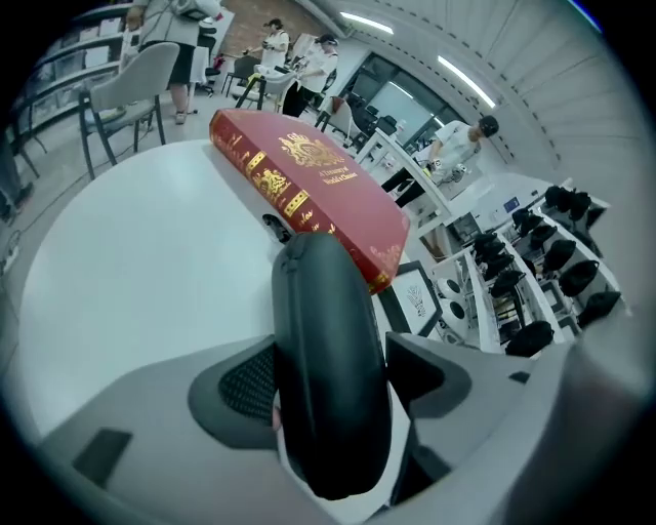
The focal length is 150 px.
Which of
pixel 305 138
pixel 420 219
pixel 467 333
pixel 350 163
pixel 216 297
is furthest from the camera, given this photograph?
pixel 420 219

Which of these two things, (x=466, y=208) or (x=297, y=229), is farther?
(x=466, y=208)

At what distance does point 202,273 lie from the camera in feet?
0.32

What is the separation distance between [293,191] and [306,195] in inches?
0.50

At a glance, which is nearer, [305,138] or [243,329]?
[243,329]

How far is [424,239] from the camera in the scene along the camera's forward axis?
2.51m

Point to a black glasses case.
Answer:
(326, 360)

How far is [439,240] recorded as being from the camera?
2688 mm

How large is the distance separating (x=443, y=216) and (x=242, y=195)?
1234 millimetres

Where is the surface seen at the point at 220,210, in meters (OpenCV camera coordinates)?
(-0.106, -0.048, 0.126)

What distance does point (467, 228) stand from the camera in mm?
3467

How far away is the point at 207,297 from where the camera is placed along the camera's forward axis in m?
0.09

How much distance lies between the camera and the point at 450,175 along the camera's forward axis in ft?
3.84

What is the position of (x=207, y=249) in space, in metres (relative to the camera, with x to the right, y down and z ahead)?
(-0.101, -0.009, 0.106)

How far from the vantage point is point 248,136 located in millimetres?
122

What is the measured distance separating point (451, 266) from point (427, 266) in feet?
1.32

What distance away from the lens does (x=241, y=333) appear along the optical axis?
0.10 metres

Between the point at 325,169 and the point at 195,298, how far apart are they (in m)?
0.19
